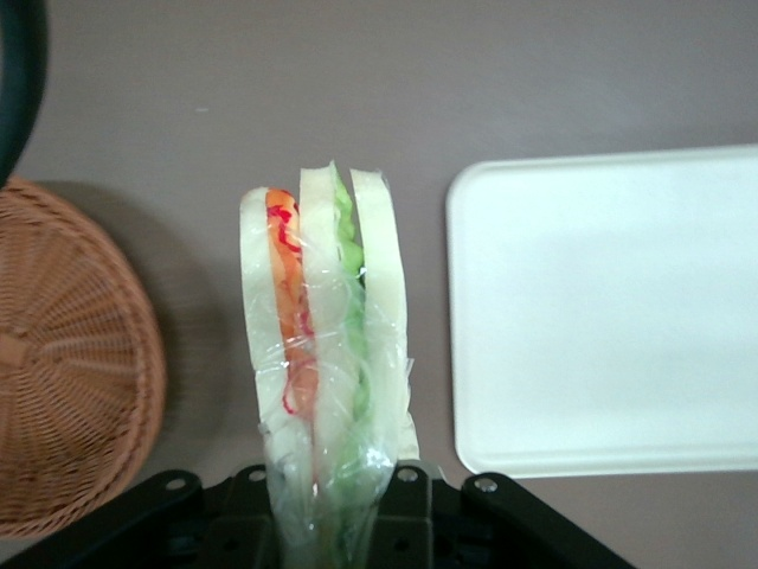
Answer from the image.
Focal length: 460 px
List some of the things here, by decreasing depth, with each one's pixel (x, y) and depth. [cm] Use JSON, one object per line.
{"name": "brown wicker basket", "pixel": [83, 375], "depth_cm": 38.4}
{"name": "white tray", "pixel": [604, 309], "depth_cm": 38.0}

